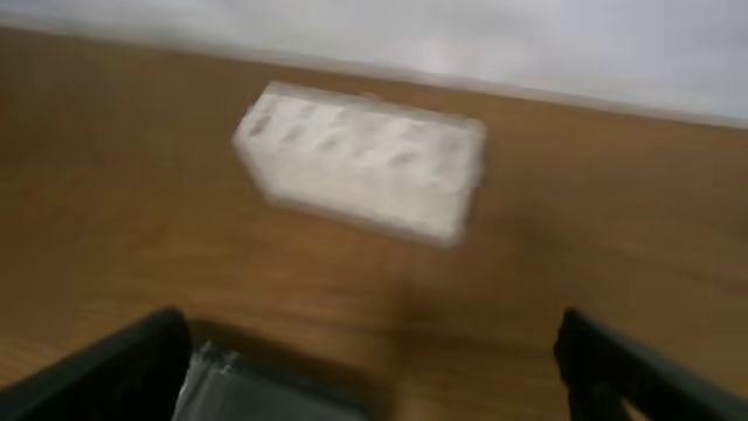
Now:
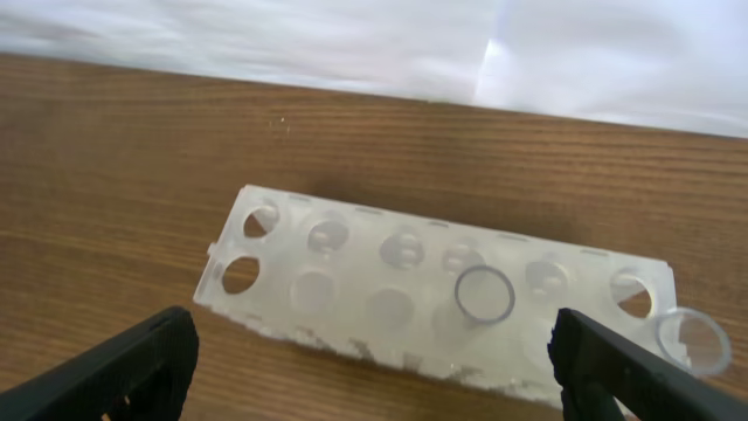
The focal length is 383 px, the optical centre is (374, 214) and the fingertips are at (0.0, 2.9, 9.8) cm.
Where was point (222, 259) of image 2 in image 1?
[252, 117]
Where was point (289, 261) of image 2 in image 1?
[286, 118]
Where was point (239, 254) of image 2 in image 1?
[262, 116]
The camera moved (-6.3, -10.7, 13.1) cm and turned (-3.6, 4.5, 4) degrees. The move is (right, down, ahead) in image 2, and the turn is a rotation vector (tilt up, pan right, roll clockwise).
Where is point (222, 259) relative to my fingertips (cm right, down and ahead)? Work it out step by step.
Same point in image 1: (252, 117)
Lens distortion: small
Without the rotation = (252, 117) rotated by (3.6, -4.5, -4) degrees = (208, 98)
Parallax in y = 98 − 259 = -161 px
Pixels from centre = 98 − 214 = -116 px
Depth = (focal length × move down − pixels from centre × move ahead) / parallax = (383 × (-10.7) − (-116) × 13.1) / (-161) = (-4098.1 − (-1519.6)) / (-161) = -2578.5 / (-161) = 16.0 cm
Right of the camera = (x − centre x) × depth / focal length = (222 − 374) × 16.0 / 383 = -6.3 cm
Down from the camera = (y − centre y) × depth / focal length = (259 − 214) × 16.0 / 383 = 1.9 cm
From the fingertips = (right, down, depth) − fingertips = (-6.3, 1.9, 16.0) − (0.0, 2.9, 9.8) = (-6.3, -1.0, 6.2) cm
Is that point where the fingertips would close? no
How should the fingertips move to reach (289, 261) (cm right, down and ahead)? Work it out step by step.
Same point in image 1: (286, 118)
Lens distortion: small
Without the rotation = (286, 118) rotated by (3.6, -4.5, -4) degrees = (244, 97)
Parallax in y = 97 − 261 = -164 px
Pixels from centre = 97 − 214 = -117 px
Depth = (focal length × move down − pixels from centre × move ahead) / parallax = (383 × (-10.7) − (-117) × 13.1) / (-164) = (-4098.1 − (-1532.7)) / (-164) = -2565.4 / (-164) = 15.6 cm
Right of the camera = (x − centre x) × depth / focal length = (289 − 374) × 15.6 / 383 = -3.5 cm
Down from the camera = (y − centre y) × depth / focal length = (261 − 214) × 15.6 / 383 = 1.9 cm
From the fingertips = (right, down, depth) − fingertips = (-3.5, 1.9, 15.6) − (0.0, 2.9, 9.8) = (-3.5, -1.0, 5.8) cm
Is that point where the fingertips would close? no
